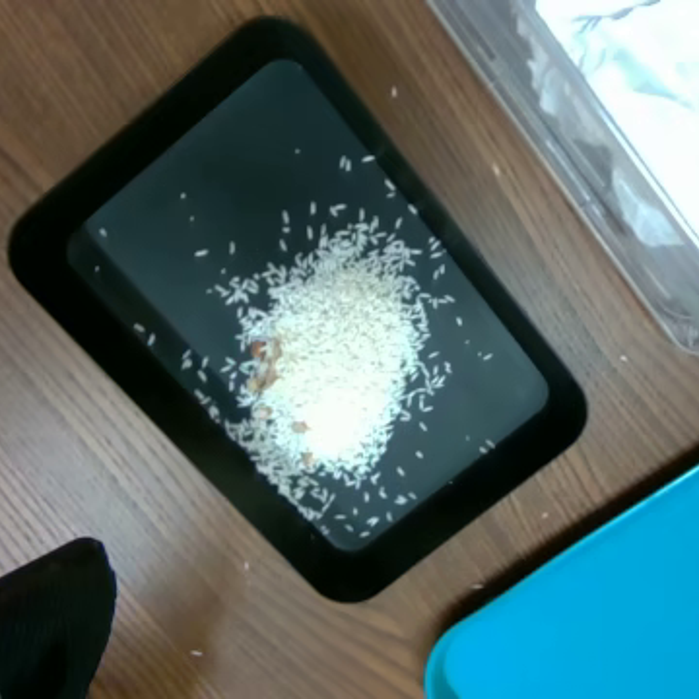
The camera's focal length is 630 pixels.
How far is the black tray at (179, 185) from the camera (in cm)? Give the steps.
Real size ≈ 29.6 cm
Edge pixels: (134, 123), (472, 518)
Size in pixels = √((472 - 134)² + (518 - 123)²) = 520 px
Depth = focal length × real size / size in pixels = 630 × 29.6 / 520 = 35.9 cm
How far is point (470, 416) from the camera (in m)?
0.38
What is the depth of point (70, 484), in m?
0.37
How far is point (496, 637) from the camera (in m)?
0.41
